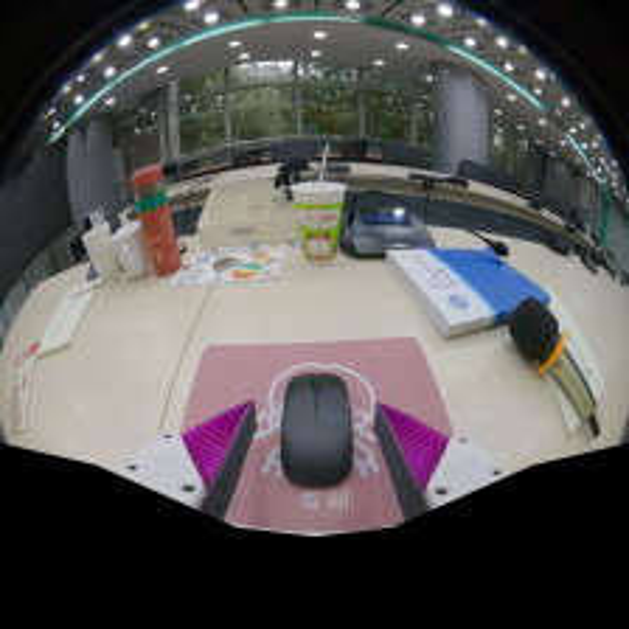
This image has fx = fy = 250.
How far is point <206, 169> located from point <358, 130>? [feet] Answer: 11 ft
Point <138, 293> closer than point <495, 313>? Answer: no
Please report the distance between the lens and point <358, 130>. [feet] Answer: 13 ft
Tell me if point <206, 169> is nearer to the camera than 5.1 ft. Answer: no
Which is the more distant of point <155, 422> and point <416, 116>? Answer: point <416, 116>
